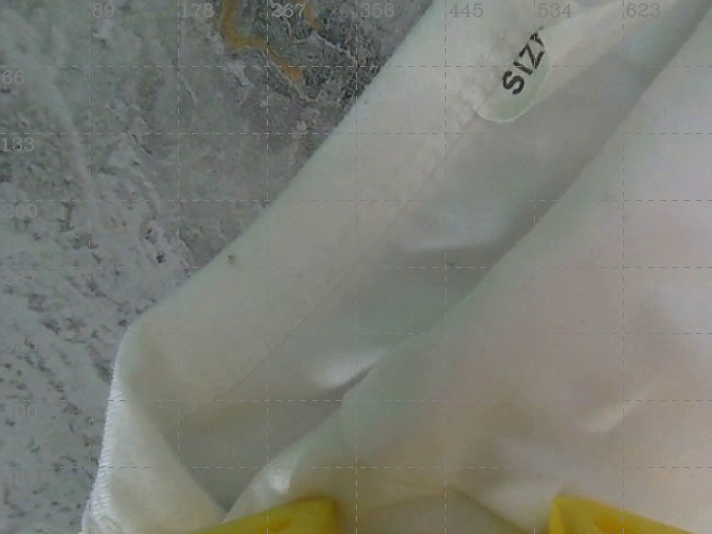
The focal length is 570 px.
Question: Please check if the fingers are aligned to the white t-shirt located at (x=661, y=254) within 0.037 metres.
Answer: no

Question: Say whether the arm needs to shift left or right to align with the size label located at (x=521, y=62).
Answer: right

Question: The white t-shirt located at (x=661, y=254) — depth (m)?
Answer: around 0.095 metres

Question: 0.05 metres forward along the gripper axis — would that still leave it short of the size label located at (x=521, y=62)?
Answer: no

